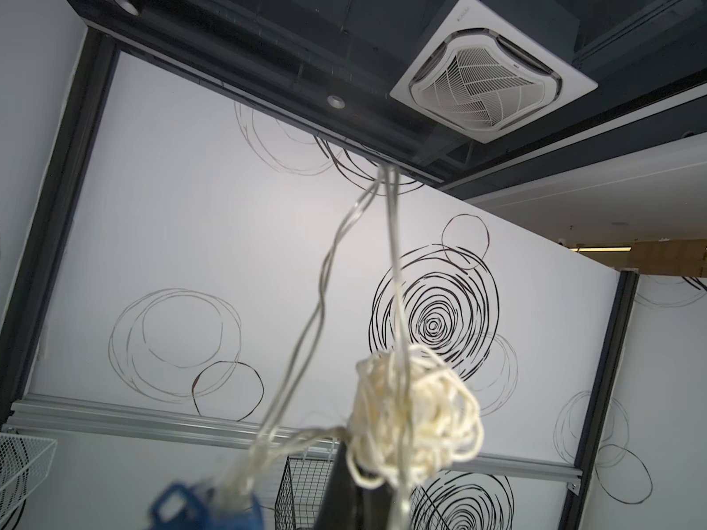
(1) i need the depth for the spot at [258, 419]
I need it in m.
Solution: The spot at [258, 419] sits about 0.566 metres away.
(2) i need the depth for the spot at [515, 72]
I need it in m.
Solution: The spot at [515, 72] sits about 1.732 metres away.
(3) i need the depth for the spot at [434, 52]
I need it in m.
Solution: The spot at [434, 52] sits about 1.815 metres away.
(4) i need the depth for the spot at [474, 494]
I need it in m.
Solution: The spot at [474, 494] sits about 0.703 metres away.
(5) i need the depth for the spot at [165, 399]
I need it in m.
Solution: The spot at [165, 399] sits about 0.524 metres away.
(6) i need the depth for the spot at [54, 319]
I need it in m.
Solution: The spot at [54, 319] sits about 0.475 metres away.
